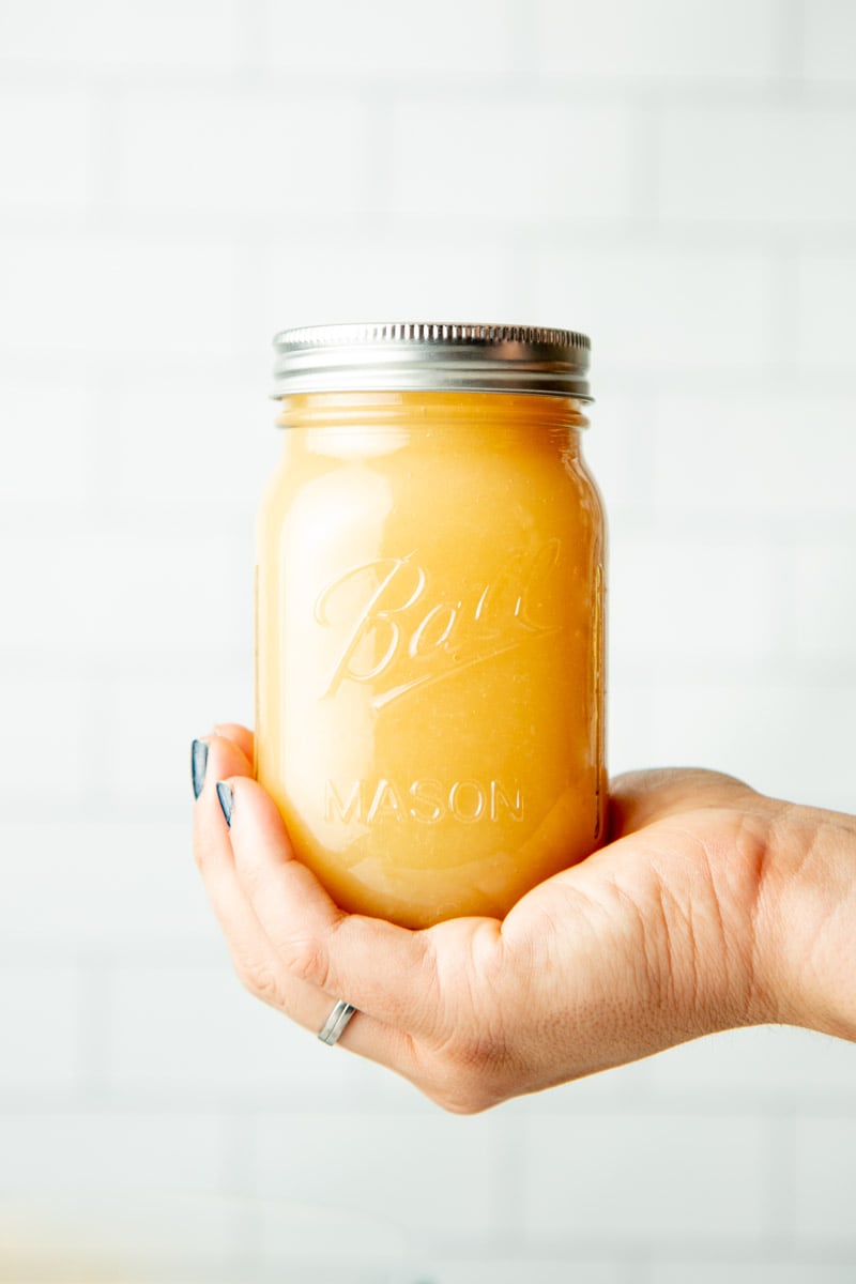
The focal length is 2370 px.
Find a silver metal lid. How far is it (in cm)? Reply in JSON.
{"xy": [430, 360], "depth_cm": 66.4}
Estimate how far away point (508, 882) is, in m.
0.683
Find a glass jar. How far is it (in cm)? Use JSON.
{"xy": [430, 616], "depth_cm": 66.2}
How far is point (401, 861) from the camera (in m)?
0.673
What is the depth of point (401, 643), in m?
0.664
